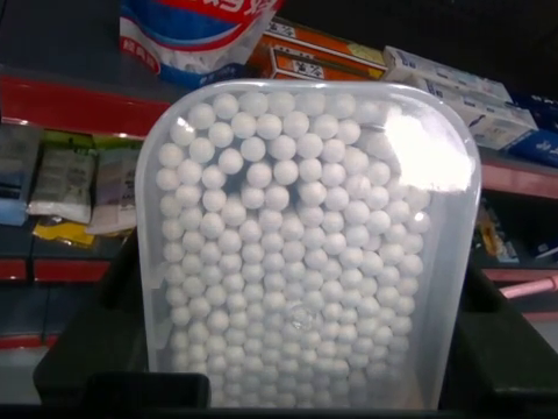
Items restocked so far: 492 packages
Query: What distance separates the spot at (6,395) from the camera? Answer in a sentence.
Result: Its depth is about 898 millimeters.
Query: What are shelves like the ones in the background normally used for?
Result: Displaying and storing goods.
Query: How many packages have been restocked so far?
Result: So far, 492 packages have been restocked.
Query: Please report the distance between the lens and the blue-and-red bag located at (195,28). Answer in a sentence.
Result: The camera is 333 millimeters from the blue-and-red bag located at (195,28).
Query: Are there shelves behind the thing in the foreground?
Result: Yes, there are.
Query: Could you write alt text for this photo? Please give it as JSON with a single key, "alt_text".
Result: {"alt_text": "A clear plastic container filled with small white balls, held in front of store shelves with red edges."}
